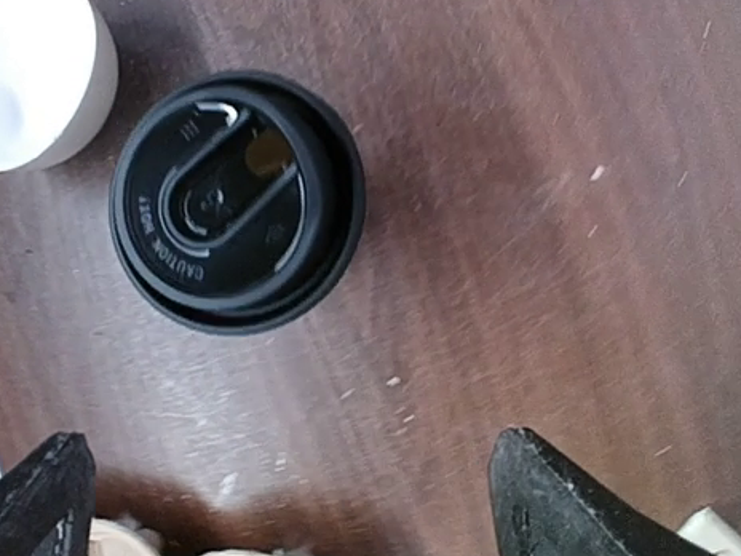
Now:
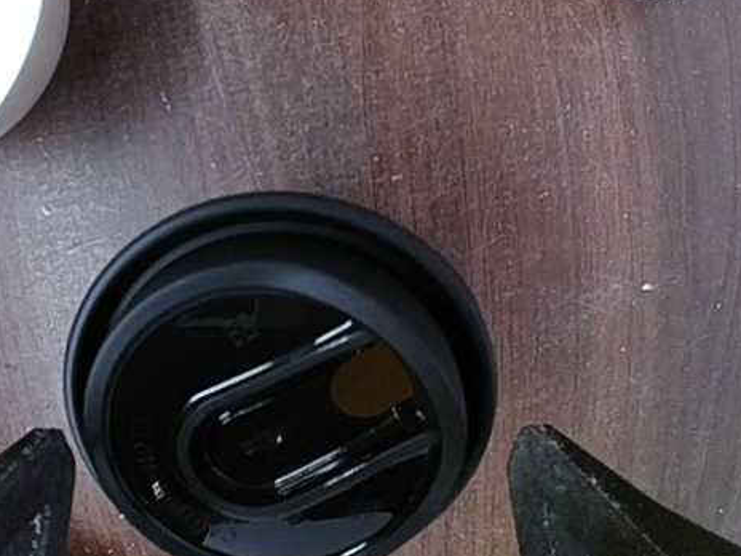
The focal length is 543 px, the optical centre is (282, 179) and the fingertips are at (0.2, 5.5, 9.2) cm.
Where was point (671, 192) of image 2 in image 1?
[595, 89]
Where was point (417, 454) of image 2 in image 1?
[290, 178]
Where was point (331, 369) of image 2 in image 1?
[243, 147]
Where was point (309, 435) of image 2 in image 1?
[237, 192]
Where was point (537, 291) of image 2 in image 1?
[493, 192]
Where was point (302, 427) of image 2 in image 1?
[233, 187]
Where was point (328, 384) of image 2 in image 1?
[243, 157]
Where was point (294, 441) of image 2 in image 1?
[230, 197]
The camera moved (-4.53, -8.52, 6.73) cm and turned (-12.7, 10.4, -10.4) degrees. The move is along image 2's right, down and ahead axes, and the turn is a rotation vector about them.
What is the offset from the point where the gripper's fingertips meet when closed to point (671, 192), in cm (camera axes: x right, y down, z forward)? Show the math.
In image 1: (595, 89)
Lens distortion: significant, but it mostly cancels in the depth
Without the rotation = (595, 89) rotated by (12.7, -10.4, 10.4) degrees = (508, 22)
Parallax in y = 22 - 192 = -170 px
Pixels from centre = 22 - 179 = -157 px
Depth = (focal length * move down - pixels from centre * move ahead) / parallax = (543 * (-8.52) - (-157) * 6.73) / (-170) = (-4626.36 - (-1056.61)) / (-170) = -3569.75 / (-170) = 21.0 cm
Right of the camera ≈ 18.3 cm
Down from the camera ≈ 0.6 cm
From the fingertips = (right, down, depth) - fingertips = (18.3, 0.6, 21.0) - (0.2, 5.5, 9.2) = (18.1, -4.9, 11.8) cm
Between the fingers? no
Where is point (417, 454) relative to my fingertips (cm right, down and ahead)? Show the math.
In image 1: (290, 178)
Lens distortion: too large to triangulate
Estimated depth ≈ 8.7 cm
Right of the camera ≈ 2.4 cm
Down from the camera ≈ 4.9 cm
From the fingertips = (right, down, depth) - fingertips = (2.4, 4.9, 8.7) - (0.2, 5.5, 9.2) = (2.2, -0.6, -0.5) cm
Between the fingers? maybe
